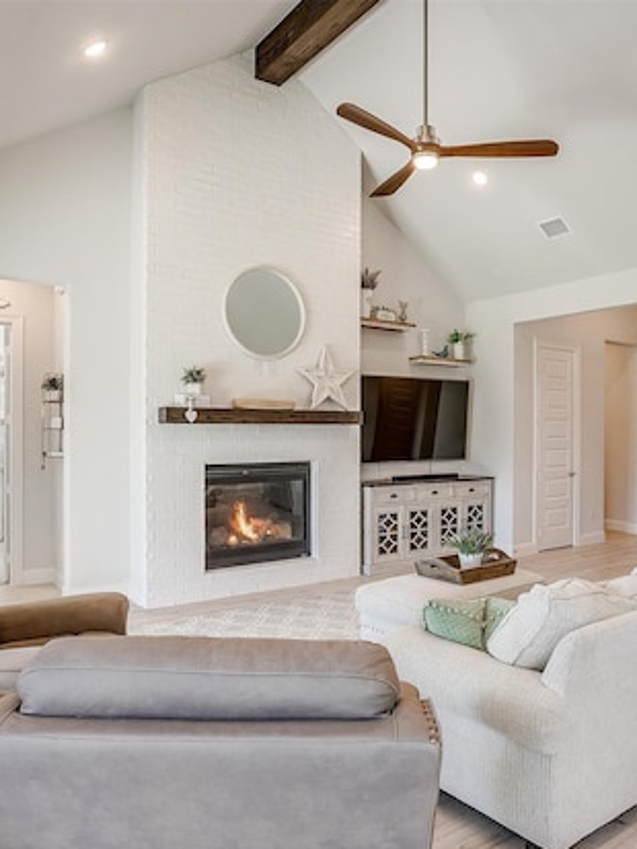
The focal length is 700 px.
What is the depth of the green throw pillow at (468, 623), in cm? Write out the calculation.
Edges: (422, 609), (511, 609)
True span ≈ 31.0 cm
Span in pixels = 511 - 422 = 89 px
Depth = focal length × true span / span in pixels = 700 × 31.0 / 89 = 243.8 cm
